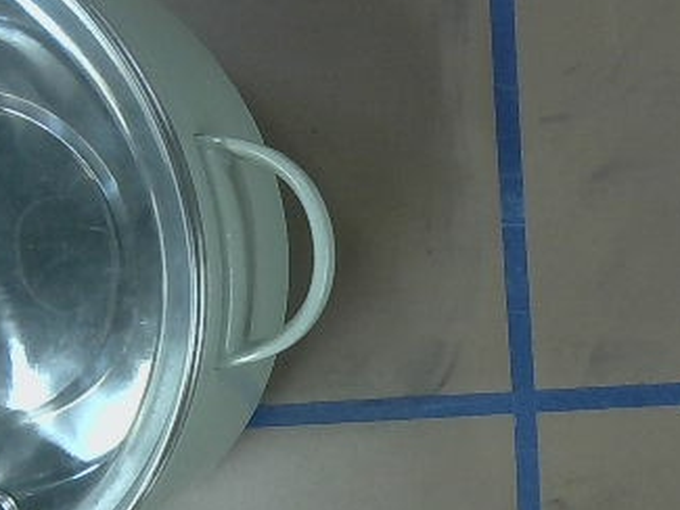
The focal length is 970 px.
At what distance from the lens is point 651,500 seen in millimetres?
404

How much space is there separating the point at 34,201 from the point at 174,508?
0.149 meters

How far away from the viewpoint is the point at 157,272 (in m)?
0.306

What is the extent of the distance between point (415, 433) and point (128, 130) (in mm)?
192

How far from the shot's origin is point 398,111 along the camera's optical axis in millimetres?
414

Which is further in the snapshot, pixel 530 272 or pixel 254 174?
pixel 530 272

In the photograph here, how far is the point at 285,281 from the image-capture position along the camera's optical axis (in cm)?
36.0

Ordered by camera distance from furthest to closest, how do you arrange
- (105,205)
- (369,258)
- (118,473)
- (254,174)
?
(369,258) → (105,205) → (254,174) → (118,473)

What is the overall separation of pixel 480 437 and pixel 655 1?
7.73 inches

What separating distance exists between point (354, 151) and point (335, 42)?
0.045 metres

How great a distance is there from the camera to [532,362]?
16.14 inches

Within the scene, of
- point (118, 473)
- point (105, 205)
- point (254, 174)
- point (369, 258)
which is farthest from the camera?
point (369, 258)

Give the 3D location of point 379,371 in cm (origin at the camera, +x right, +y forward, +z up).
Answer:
(1.7, 42.0, -5.1)

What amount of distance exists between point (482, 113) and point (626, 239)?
0.080 metres

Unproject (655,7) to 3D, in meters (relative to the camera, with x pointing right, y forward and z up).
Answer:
(0.129, 0.395, 0.101)

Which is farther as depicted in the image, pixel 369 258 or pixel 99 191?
pixel 369 258

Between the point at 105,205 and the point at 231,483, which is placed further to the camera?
the point at 231,483

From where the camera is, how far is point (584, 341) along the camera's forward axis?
406mm

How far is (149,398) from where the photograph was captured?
302 mm

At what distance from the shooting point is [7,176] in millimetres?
396

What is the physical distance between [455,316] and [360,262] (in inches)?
1.85

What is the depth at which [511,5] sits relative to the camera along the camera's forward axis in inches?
15.92

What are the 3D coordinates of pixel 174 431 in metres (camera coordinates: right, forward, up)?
(-0.050, 0.296, -0.054)
